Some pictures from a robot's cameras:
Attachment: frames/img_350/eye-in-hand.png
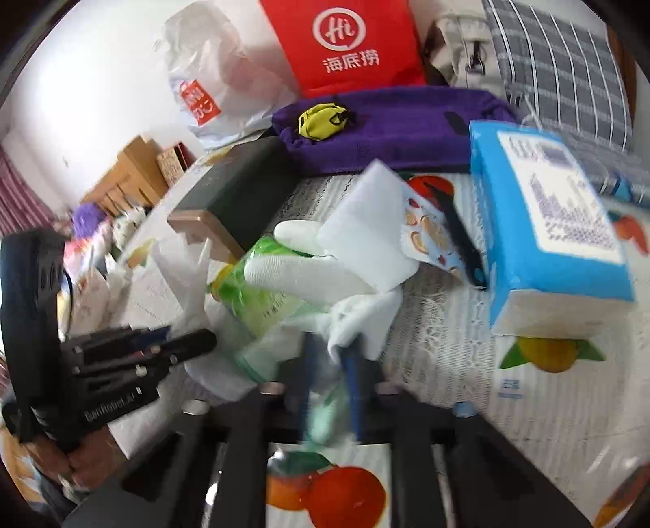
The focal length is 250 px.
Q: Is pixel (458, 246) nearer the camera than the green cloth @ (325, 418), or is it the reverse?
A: Weighing pixel (458, 246) against the green cloth @ (325, 418) for camera distance, the nearer is the green cloth @ (325, 418).
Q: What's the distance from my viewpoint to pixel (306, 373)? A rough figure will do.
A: Pixel (306, 373) appears at a camera distance of 9 centimeters.
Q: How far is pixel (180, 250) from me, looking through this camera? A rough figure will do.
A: The camera's distance to pixel (180, 250) comes out to 16 centimeters.
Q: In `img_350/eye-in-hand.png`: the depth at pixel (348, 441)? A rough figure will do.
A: Relative to the camera, pixel (348, 441) sits at a depth of 11 centimeters.
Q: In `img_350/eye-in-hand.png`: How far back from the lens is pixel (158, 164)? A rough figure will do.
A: The distance from the camera to pixel (158, 164) is 73 centimeters.
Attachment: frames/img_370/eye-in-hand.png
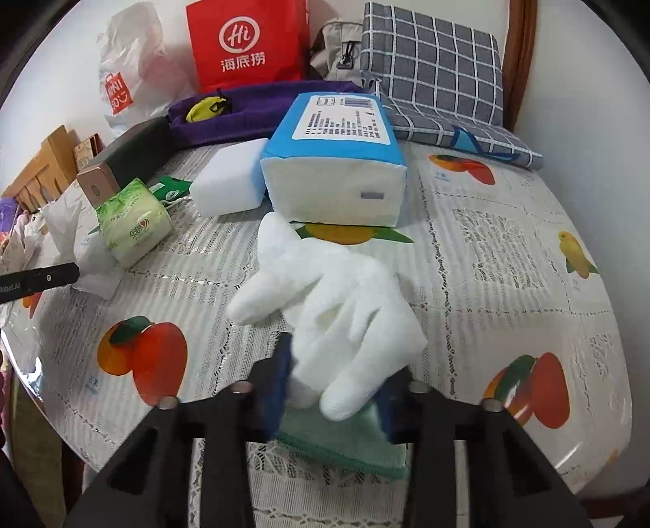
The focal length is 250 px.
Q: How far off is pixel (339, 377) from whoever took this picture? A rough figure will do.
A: The z-distance from the camera to pixel (339, 377) is 9 centimeters.
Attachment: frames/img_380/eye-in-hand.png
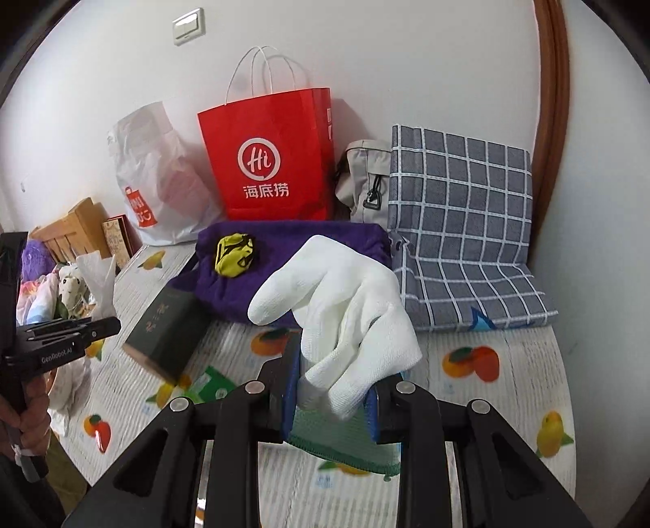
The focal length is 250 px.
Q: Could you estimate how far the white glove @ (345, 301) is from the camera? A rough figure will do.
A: The camera's distance to the white glove @ (345, 301) comes out to 11 centimeters.
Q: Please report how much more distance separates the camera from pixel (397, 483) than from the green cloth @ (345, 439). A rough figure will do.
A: The distance from the camera to pixel (397, 483) exceeds that to the green cloth @ (345, 439) by 8 centimeters.
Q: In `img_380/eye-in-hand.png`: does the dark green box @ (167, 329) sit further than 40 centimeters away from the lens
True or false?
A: False.
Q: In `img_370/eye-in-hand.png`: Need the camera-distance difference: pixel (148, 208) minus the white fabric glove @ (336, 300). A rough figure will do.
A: Measured from the camera, pixel (148, 208) sits behind the white fabric glove @ (336, 300) by 4 centimeters.
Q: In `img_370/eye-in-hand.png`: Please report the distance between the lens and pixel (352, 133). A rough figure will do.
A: The camera's distance to pixel (352, 133) comes out to 15 centimeters.
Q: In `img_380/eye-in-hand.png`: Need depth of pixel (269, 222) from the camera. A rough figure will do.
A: The camera is separated from pixel (269, 222) by 46 centimeters.
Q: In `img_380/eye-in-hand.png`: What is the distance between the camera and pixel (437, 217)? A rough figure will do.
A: The z-distance from the camera to pixel (437, 217) is 35 centimeters.
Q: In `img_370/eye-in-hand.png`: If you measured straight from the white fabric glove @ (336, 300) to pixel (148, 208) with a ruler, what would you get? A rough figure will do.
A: Between the white fabric glove @ (336, 300) and pixel (148, 208), the distance is 16 centimeters.
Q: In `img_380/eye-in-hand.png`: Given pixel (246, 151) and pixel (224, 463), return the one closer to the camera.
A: Between pixel (246, 151) and pixel (224, 463), the one closer to the camera is pixel (224, 463).
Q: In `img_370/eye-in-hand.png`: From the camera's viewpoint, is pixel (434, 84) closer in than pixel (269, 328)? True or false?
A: False.
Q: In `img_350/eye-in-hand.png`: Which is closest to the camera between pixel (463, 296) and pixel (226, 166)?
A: When pixel (463, 296) and pixel (226, 166) are compared by distance to the camera, the closer is pixel (463, 296).
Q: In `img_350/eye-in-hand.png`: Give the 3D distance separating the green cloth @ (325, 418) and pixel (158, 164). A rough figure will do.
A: The actual distance between the green cloth @ (325, 418) and pixel (158, 164) is close to 104 centimeters.
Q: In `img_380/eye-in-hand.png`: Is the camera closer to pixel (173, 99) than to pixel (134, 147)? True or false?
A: False.
